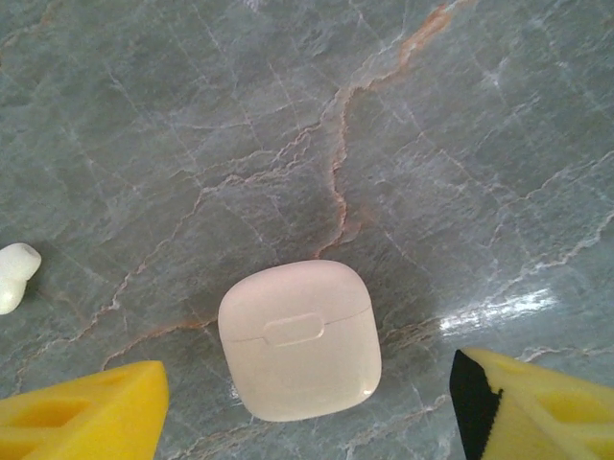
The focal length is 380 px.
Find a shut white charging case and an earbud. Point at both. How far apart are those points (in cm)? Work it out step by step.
Shut white charging case: pixel (299, 340), depth ≈ 10.4 cm
Earbud: pixel (14, 275), depth ≈ 11.8 cm
Difference in the image plane ≈ 9.2 cm
Depth difference = 11.8 − 10.4 = 1.4 cm
Total distance = √(difference in the image plane² + depth difference²) = √(9.2² + 1.4²) = 9.3 cm
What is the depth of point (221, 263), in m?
0.124
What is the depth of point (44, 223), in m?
0.124
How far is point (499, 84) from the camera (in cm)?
11.7
